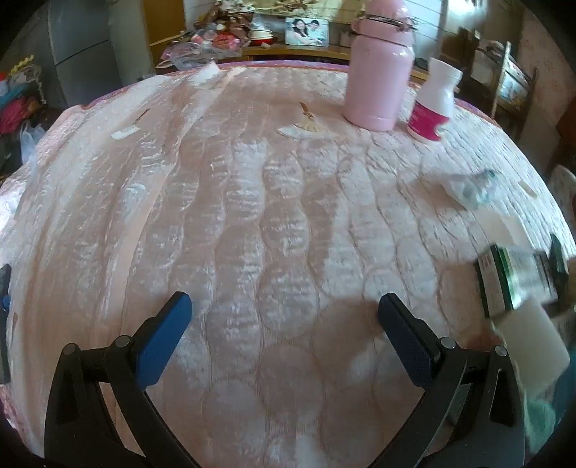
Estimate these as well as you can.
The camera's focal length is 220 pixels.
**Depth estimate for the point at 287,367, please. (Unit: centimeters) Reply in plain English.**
8.3 centimetres.

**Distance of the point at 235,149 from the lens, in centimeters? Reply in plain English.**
It's about 17.1 centimetres away.

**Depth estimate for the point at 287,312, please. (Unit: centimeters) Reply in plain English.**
I'd say 9.8 centimetres.

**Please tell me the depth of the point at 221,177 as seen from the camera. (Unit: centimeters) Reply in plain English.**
15.0 centimetres.

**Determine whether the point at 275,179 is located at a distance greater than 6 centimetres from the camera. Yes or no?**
Yes

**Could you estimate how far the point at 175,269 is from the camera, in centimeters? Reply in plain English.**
Its depth is about 10.9 centimetres.

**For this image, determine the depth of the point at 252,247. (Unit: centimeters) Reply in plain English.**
Depth: 11.8 centimetres.

